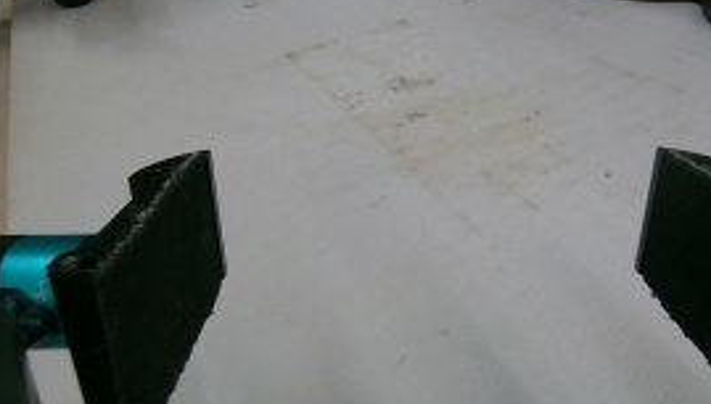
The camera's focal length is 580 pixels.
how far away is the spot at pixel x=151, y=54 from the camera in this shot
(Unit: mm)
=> 338
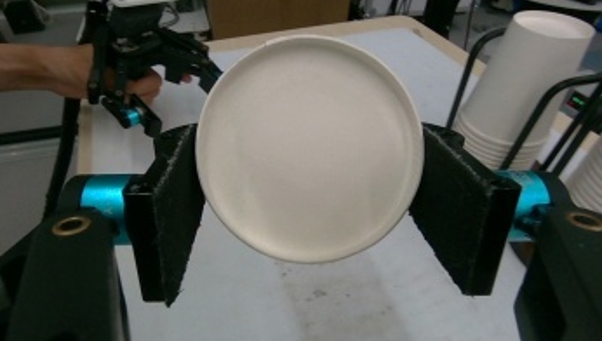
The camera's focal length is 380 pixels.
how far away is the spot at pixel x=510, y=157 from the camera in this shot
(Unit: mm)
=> 322
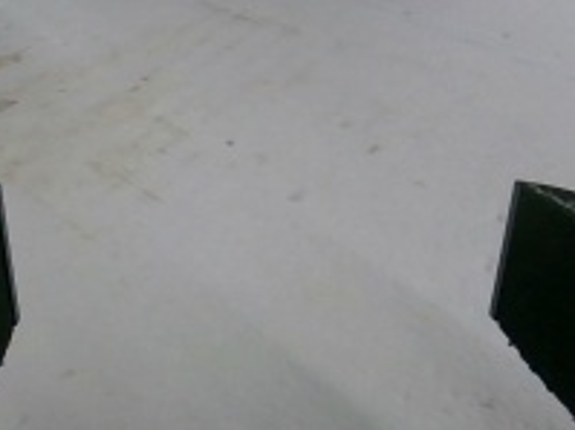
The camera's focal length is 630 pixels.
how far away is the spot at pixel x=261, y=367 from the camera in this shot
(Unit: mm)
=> 144
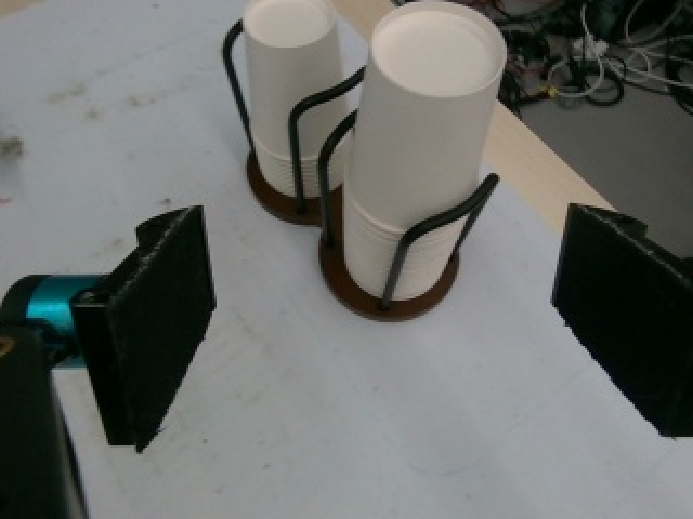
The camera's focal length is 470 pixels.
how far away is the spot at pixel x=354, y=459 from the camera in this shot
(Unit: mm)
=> 308
